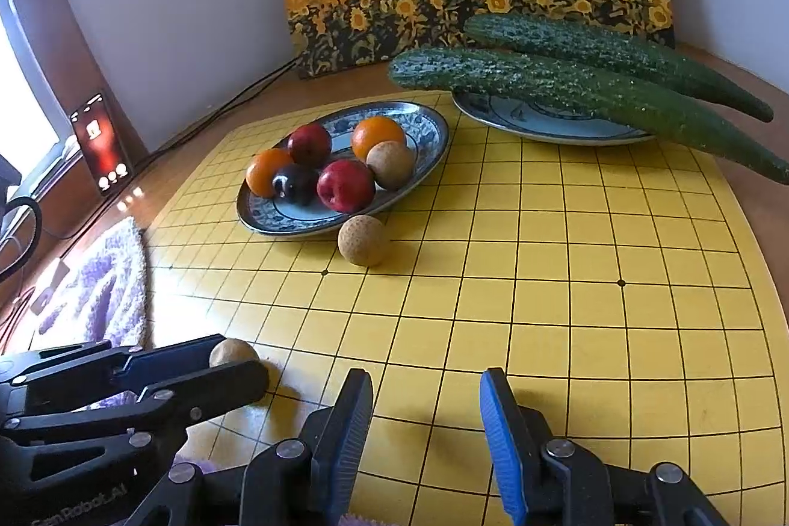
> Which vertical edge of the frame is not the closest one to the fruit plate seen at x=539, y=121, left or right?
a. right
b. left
b. left
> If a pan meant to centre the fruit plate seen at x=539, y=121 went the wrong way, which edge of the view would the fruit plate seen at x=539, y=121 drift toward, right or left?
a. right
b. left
a. right
